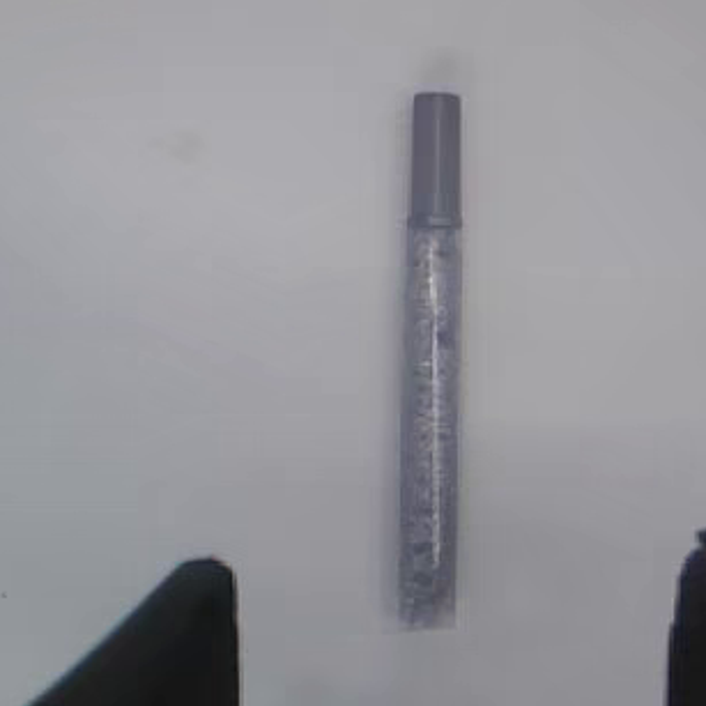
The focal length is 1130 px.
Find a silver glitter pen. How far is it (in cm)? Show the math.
Pixel: (435, 221)
Edges: (426, 626), (435, 95)
Apparent size = √((435 - 426)² + (626 - 95)²) = 531 px
Physical size ≈ 12.8 cm
Distance from the camera = focal length · physical size / apparent size = 1130 · 12.8 / 531 = 27.2 cm
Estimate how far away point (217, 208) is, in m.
0.28
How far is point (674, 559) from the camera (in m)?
0.29
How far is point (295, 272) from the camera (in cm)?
27.7
